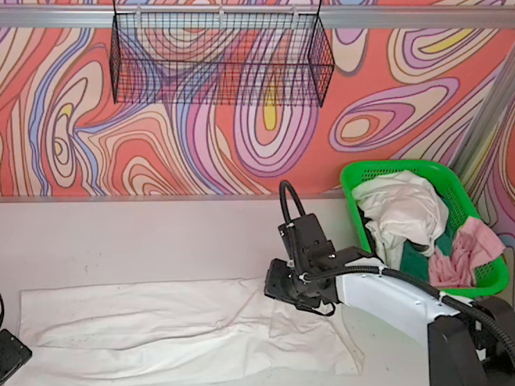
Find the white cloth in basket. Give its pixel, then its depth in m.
(396, 208), 1.064 m
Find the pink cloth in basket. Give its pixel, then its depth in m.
(474, 244), 1.038 m
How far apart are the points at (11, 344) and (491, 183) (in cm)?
103.7
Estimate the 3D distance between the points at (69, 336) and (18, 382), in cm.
12.6
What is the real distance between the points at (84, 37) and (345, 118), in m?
0.583
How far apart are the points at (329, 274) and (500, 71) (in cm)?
68.0
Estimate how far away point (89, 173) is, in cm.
122.3
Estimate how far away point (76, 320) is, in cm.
101.0
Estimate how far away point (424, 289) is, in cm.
60.4
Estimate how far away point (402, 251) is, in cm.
102.4
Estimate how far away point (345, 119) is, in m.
1.133
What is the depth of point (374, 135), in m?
1.161
